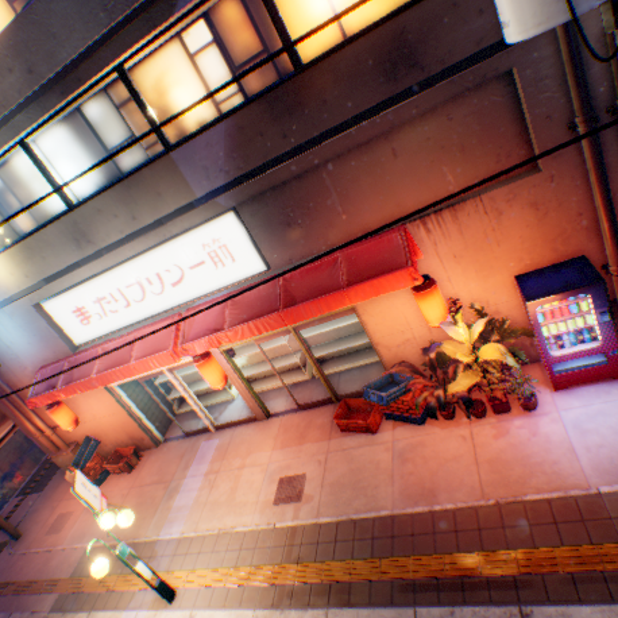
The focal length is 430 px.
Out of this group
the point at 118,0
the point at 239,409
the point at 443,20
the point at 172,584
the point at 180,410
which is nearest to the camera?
the point at 443,20

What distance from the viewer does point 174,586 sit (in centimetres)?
846

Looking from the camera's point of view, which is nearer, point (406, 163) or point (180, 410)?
point (406, 163)

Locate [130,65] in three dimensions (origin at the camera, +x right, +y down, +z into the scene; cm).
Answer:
(-331, -450, 768)

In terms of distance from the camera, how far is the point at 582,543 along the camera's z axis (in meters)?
6.09

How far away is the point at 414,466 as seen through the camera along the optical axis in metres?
8.23

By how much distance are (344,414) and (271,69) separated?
7.31m

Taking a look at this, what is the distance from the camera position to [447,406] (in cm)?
869

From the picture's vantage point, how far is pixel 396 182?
301 inches

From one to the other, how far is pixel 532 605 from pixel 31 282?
11.3 m

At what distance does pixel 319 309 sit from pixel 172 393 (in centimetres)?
788

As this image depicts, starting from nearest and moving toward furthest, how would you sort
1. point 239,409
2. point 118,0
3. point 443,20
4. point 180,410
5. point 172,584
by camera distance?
point 443,20 < point 118,0 < point 172,584 < point 239,409 < point 180,410

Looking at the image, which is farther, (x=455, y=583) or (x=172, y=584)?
(x=172, y=584)

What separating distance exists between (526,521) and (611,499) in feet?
3.80

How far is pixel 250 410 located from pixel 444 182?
7.88 meters

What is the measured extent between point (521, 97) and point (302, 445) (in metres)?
7.90

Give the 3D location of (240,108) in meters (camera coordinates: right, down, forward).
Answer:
(-1.18, -3.44, 7.26)

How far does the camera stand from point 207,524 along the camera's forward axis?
9.41 m

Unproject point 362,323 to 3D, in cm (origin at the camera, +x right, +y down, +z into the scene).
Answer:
(111, 29, 931)

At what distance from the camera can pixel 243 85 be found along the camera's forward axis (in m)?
7.83

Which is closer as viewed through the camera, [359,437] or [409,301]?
[409,301]

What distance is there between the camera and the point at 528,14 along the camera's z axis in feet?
10.7

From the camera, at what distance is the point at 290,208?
8233mm
